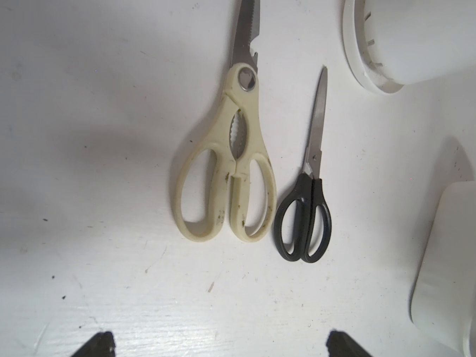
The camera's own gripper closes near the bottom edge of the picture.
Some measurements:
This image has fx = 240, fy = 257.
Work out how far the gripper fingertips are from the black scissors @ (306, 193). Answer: Around 151 millimetres
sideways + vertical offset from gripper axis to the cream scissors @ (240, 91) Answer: Right 13 millimetres / up 80 millimetres
